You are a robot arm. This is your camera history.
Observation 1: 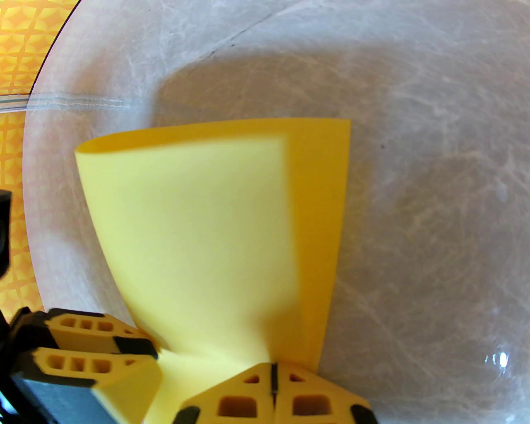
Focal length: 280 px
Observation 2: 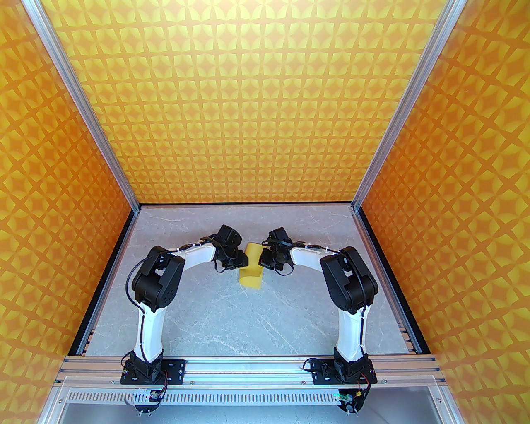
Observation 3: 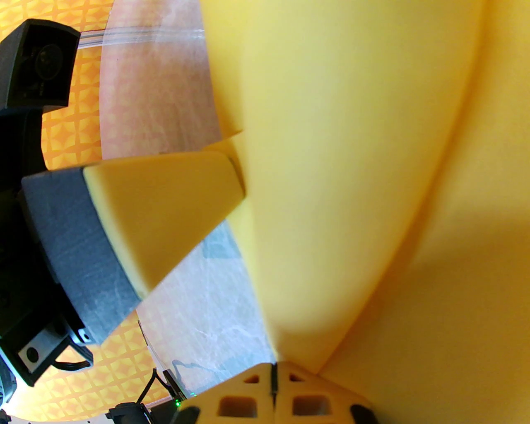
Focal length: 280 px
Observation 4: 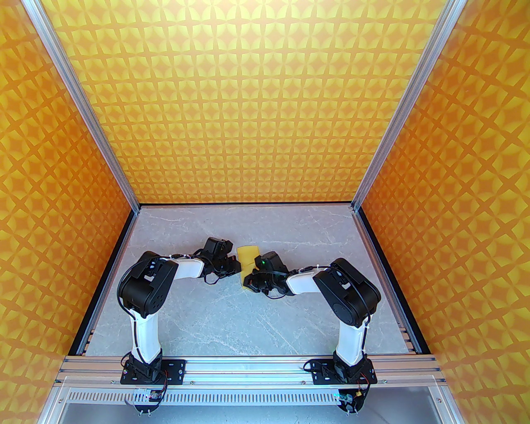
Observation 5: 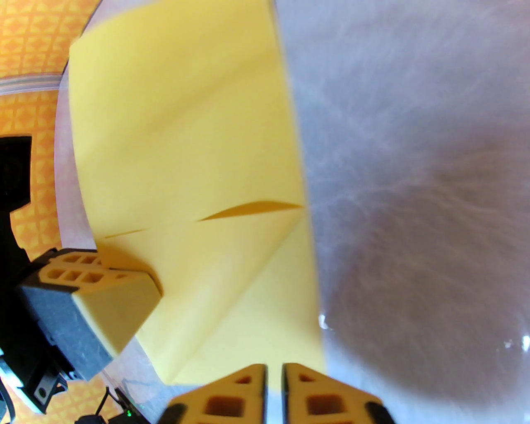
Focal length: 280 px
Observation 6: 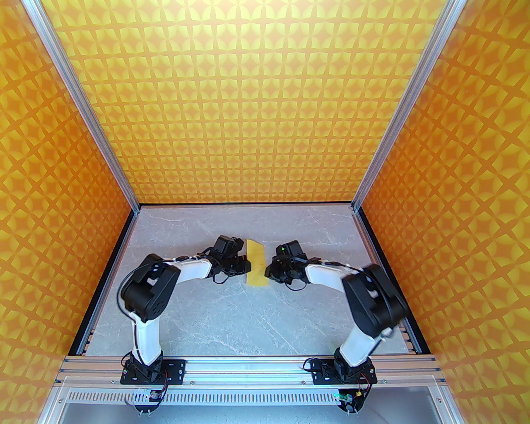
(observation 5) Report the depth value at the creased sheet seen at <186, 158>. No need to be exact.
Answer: 101 mm
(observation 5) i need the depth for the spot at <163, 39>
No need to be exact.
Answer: 92 mm
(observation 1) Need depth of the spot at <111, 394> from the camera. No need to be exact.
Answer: 81 mm
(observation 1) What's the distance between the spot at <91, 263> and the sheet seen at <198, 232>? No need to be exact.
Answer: 136 mm
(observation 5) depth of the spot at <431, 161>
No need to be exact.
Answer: 66 mm
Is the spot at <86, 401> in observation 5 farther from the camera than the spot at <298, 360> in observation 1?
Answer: Yes
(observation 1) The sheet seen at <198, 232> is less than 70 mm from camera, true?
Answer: No
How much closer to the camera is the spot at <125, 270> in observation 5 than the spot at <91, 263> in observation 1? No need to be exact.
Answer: 55 mm
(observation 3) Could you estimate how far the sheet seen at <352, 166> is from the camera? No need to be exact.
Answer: 50 mm
